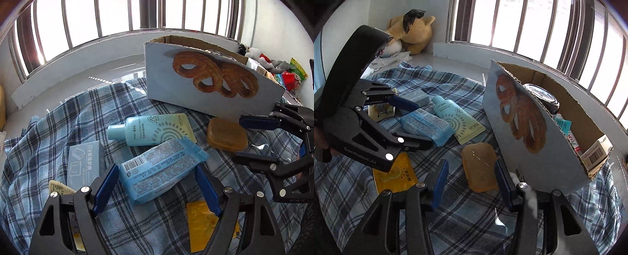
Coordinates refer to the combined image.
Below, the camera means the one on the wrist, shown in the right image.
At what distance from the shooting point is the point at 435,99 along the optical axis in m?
0.213

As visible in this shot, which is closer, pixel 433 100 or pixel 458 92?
pixel 433 100

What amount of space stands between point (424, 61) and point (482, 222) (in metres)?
0.642

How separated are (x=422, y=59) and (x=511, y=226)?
717 mm

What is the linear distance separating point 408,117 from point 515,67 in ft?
0.670

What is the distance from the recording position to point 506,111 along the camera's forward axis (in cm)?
14.3

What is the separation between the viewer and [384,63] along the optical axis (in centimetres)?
45.9

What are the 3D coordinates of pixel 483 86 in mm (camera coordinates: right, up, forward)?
(33, 111, 289)

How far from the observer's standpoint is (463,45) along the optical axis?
1.531 feet

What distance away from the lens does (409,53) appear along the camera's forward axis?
519mm

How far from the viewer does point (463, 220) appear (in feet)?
0.321

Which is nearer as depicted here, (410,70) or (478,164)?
(478,164)

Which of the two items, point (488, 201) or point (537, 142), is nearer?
point (537, 142)

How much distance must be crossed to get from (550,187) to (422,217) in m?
0.088

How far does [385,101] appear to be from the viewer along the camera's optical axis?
5.67 inches

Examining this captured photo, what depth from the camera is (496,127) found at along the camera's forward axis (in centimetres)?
17.4

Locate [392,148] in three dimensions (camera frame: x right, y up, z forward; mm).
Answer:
(-73, -16, 94)
